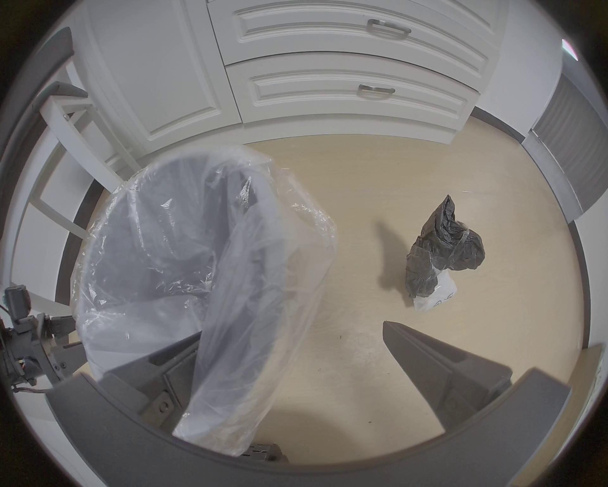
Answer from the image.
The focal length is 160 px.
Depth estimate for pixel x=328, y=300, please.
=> Around 29.8 cm.
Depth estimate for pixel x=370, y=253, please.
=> Around 32.9 cm.
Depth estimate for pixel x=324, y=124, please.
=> Around 45.9 cm.
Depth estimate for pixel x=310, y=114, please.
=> Around 42.5 cm.
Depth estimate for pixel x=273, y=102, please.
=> Around 37.3 cm.
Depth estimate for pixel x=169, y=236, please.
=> Around 14.5 cm.
